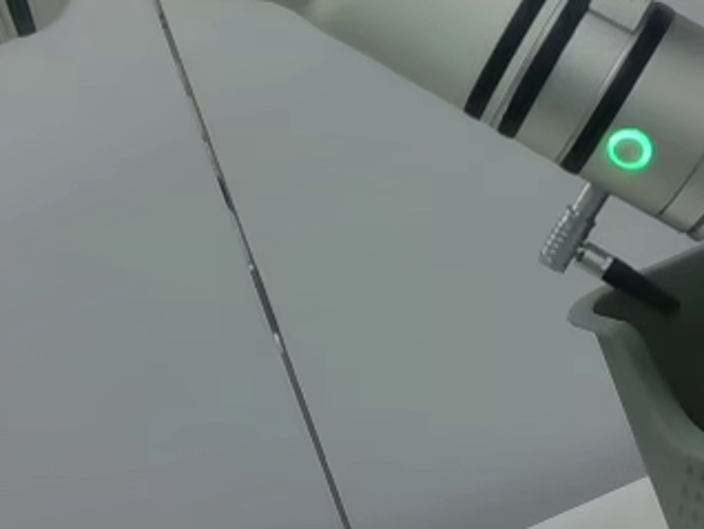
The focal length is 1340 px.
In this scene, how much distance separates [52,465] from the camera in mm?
880

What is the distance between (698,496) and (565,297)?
448 millimetres

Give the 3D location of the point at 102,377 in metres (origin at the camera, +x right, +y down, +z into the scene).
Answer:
(-0.163, 0.074, 0.876)

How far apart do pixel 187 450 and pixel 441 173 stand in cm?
24.9

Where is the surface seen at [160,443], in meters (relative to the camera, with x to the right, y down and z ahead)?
(-0.127, 0.119, 0.886)

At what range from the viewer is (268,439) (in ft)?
2.930

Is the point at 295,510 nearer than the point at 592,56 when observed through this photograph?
No

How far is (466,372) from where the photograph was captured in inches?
35.52

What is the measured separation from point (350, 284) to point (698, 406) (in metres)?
0.363

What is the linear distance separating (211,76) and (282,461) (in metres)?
0.260

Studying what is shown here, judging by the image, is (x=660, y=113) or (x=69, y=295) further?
(x=69, y=295)

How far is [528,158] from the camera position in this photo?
0.887m

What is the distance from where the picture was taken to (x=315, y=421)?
895mm

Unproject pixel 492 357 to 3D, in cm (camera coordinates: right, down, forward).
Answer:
(9.4, 6.2, 90.3)

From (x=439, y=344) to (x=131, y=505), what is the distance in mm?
231

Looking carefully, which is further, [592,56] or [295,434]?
[295,434]

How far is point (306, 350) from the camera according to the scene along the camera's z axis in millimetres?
888

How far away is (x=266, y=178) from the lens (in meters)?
0.871

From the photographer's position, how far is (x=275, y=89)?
2.836 ft

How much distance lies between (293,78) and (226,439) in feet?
0.796

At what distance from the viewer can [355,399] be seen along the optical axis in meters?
0.896
